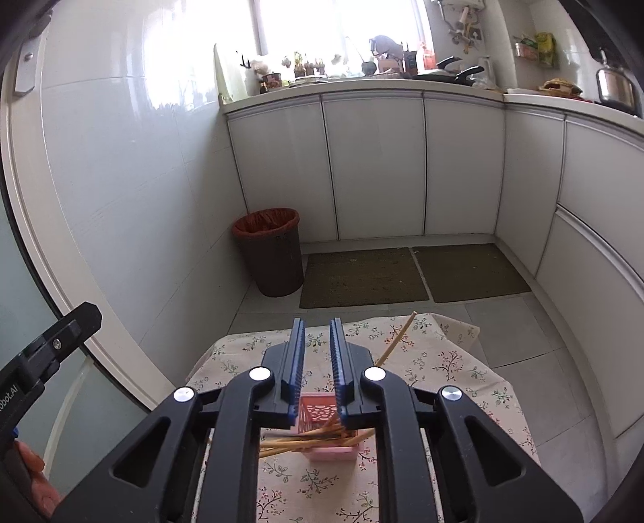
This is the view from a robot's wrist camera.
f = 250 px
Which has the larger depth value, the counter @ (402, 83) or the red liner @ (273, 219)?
red liner
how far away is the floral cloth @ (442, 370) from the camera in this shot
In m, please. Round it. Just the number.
0.36
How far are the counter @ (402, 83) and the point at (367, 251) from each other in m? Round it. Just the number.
0.78
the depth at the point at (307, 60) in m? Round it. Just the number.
1.13
